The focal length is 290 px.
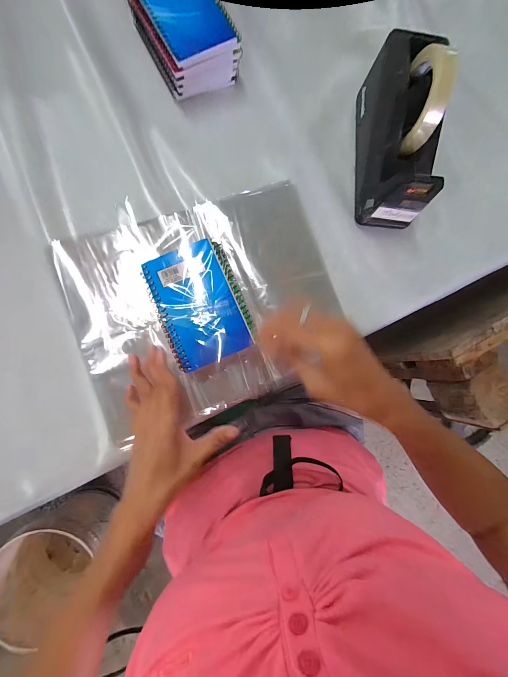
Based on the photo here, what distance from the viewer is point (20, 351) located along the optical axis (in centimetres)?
33.1

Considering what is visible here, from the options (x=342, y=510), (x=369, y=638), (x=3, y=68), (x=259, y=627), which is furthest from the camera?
(x=3, y=68)

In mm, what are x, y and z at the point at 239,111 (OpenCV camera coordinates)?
(-20, -324, 407)

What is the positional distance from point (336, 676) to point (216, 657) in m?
0.071

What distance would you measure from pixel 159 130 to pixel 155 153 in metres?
0.035

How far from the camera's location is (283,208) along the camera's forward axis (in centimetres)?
38.7

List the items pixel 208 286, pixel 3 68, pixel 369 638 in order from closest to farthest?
pixel 369 638 < pixel 208 286 < pixel 3 68

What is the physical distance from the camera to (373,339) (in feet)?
2.309

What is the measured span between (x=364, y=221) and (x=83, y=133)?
377 millimetres

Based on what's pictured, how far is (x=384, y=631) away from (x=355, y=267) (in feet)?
1.203

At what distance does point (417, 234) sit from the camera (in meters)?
0.421

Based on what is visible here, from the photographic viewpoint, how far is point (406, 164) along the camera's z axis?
333 millimetres

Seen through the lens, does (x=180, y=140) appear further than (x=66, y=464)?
Yes

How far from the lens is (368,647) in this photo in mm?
149

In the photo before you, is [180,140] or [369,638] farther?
[180,140]

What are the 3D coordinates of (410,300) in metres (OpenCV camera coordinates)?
(0.226, -0.055, 0.411)

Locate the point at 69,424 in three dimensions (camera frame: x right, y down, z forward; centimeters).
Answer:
(-21.6, 10.1, 33.3)

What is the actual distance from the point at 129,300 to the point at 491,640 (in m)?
0.405

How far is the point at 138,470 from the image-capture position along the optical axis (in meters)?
0.276

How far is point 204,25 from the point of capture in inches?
13.59

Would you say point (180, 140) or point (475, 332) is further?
point (475, 332)

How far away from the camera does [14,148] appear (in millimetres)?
360

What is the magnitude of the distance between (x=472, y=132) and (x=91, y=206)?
0.533m
